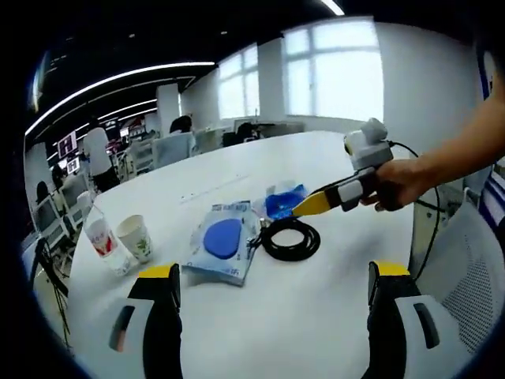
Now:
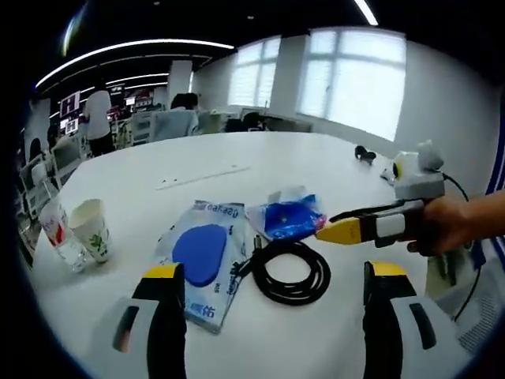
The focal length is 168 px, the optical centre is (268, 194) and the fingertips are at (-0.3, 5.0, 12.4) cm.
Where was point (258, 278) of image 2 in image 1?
[267, 247]
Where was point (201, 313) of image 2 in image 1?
[230, 273]
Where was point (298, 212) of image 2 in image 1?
[291, 199]
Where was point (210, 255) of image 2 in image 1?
[230, 238]
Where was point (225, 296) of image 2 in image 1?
[245, 261]
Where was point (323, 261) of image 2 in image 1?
[313, 230]
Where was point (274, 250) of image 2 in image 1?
[276, 227]
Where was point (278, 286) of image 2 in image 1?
[282, 249]
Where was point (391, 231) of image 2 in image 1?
[352, 195]
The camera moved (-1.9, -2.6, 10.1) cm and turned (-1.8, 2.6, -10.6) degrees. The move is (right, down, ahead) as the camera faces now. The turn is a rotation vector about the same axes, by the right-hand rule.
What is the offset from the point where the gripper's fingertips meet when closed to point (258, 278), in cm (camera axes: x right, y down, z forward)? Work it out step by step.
In image 1: (267, 247)
Lens distortion: too large to triangulate
Depth ≈ 19.3 cm
Right of the camera ≈ -1.2 cm
Down from the camera ≈ 10.6 cm
From the fingertips = (right, down, depth) - fingertips = (-1.2, 10.6, 19.3) - (-0.3, 5.0, 12.4) = (-0.9, 5.6, 6.9) cm
Between the fingers? no
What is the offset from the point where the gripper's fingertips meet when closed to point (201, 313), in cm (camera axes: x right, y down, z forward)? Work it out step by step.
In image 1: (230, 273)
Lens distortion: too large to triangulate
Depth ≈ 13.5 cm
Right of the camera ≈ -7.1 cm
Down from the camera ≈ 12.7 cm
From the fingertips = (right, down, depth) - fingertips = (-7.1, 12.7, 13.5) - (-0.3, 5.0, 12.4) = (-6.8, 7.7, 1.1) cm
Between the fingers? no
